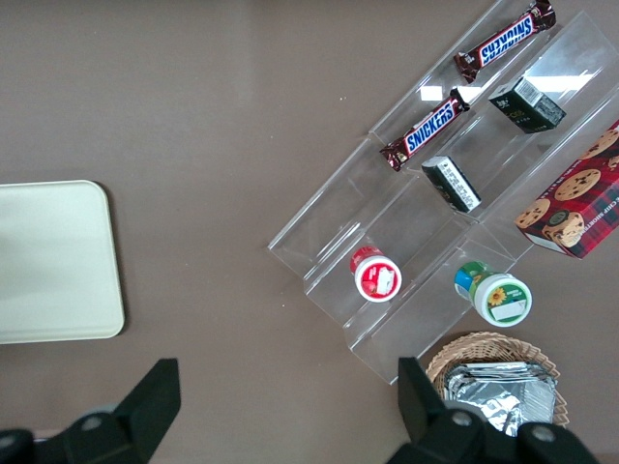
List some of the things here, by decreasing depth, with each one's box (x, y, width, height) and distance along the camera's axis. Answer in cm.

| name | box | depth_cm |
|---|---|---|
| wicker basket | [427, 333, 142, 93] | 61.3 |
| clear acrylic display stand | [269, 0, 350, 383] | 59.5 |
| chocolate bar | [380, 89, 90, 82] | 50.2 |
| small black box | [489, 77, 77, 56] | 44.1 |
| chocolate bar | [422, 157, 59, 56] | 44.0 |
| white red round container | [350, 246, 52, 57] | 40.2 |
| white green round container | [455, 261, 77, 67] | 38.4 |

